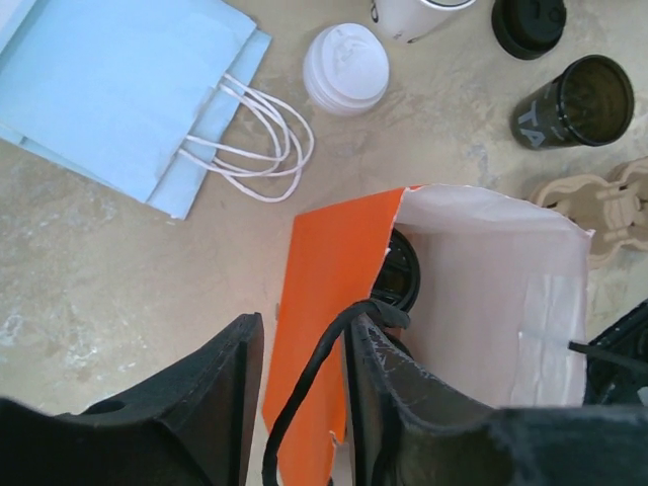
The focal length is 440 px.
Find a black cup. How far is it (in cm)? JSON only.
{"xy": [577, 111], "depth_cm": 42.8}
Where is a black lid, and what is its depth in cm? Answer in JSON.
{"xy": [527, 19], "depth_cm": 48.6}
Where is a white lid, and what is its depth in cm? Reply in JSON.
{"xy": [353, 60], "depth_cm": 43.7}
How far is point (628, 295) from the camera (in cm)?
56.0
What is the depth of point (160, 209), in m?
0.418
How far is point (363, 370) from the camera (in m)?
0.109
